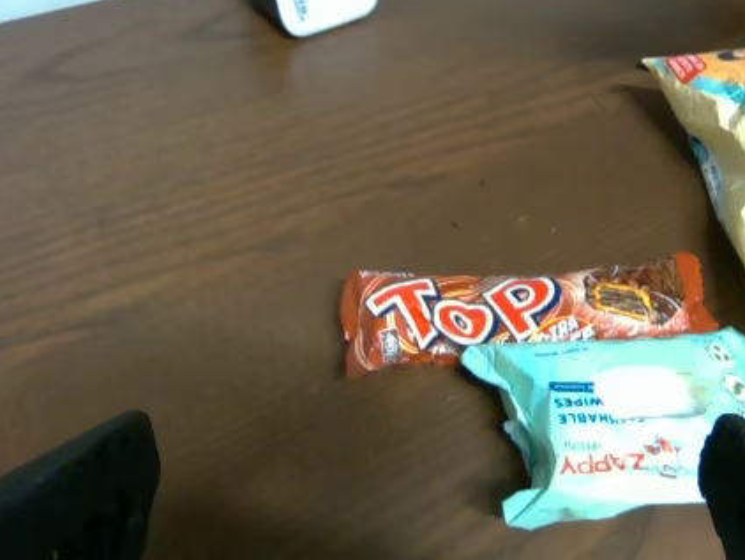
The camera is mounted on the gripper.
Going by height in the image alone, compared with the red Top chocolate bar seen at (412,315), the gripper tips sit lower.
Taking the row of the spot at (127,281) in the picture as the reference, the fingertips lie below it.
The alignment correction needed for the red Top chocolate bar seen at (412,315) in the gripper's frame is 0.5 centimeters left and 7.0 centimeters down.
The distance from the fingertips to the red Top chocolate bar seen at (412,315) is 16.2 centimeters.
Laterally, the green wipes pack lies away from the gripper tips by 7.1 centimeters right.
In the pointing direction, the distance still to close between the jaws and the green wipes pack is 9.2 centimeters.
